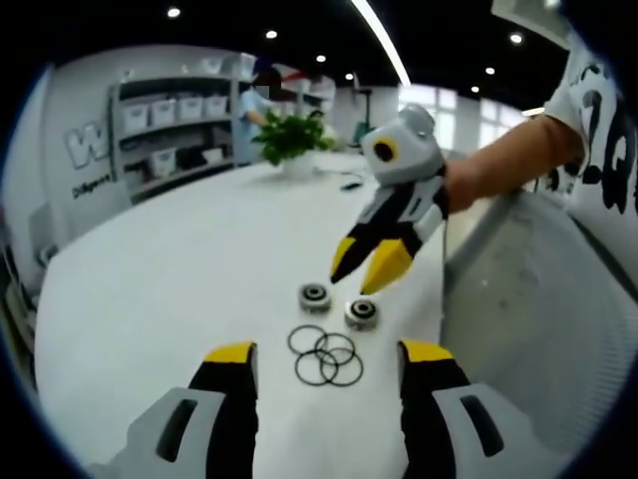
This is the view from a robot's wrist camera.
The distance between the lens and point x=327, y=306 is 261 millimetres.
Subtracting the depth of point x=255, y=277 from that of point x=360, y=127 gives 1616 millimetres.
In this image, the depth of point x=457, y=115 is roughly 3572 millimetres.
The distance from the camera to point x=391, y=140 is 184 millimetres.
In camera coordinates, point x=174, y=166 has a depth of 1769 millimetres.
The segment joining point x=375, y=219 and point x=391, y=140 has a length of 84 millimetres.
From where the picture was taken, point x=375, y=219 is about 216 millimetres away.
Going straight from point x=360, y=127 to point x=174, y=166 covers 2037 millimetres.
